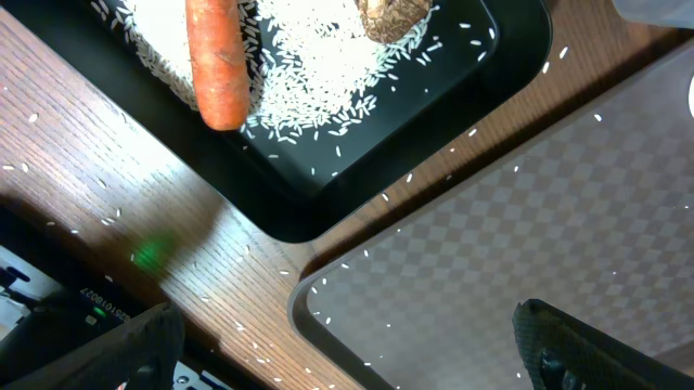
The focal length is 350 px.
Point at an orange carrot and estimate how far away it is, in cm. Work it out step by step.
Position in the image: (218, 55)
Edge pixels: (192, 66), (244, 61)
Apparent size = sqrt((244 - 192)^2 + (66 - 61)^2) = 52 px
Real size ≈ 2.6 cm
Distance = focal length * real size / apparent size = 350 * 2.6 / 52 = 17.5 cm
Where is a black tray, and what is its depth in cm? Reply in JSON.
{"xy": [295, 202], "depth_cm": 24.2}
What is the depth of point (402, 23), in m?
0.174
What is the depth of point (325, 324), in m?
0.303
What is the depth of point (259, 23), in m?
0.192
